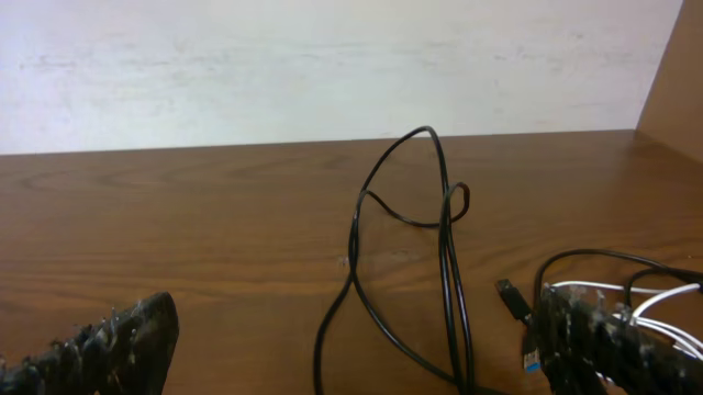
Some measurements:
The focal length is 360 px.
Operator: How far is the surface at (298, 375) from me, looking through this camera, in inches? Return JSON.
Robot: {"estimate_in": 10.0}
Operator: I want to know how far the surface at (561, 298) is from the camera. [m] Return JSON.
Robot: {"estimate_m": 0.085}
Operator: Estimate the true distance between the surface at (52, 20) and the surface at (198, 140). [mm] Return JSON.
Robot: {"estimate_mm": 246}
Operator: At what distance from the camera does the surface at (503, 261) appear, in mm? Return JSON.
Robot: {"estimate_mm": 352}
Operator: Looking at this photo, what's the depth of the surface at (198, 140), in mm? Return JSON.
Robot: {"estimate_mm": 600}
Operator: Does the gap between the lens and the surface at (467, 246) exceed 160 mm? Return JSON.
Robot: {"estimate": true}
